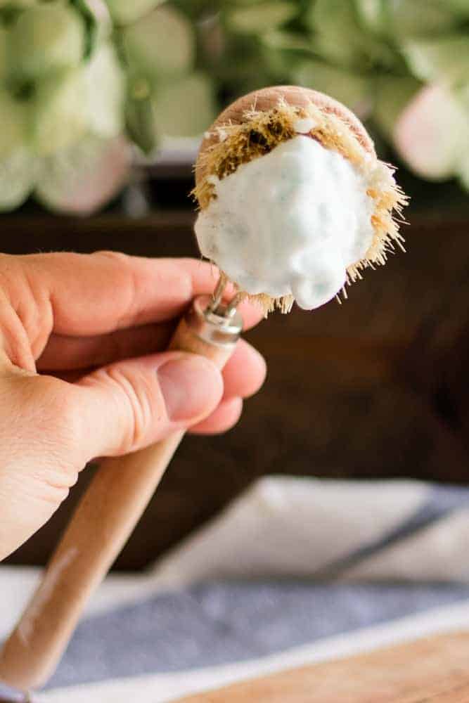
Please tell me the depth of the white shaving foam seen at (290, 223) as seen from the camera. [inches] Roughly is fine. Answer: Approx. 12 in
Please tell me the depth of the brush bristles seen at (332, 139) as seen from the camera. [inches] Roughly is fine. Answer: Approx. 12 in
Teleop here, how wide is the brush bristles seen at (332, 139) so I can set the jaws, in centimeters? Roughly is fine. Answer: Approx. 5 cm
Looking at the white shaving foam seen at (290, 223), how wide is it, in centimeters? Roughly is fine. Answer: Approx. 4 cm
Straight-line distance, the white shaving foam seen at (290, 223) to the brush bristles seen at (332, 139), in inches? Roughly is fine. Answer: Approx. 1 in
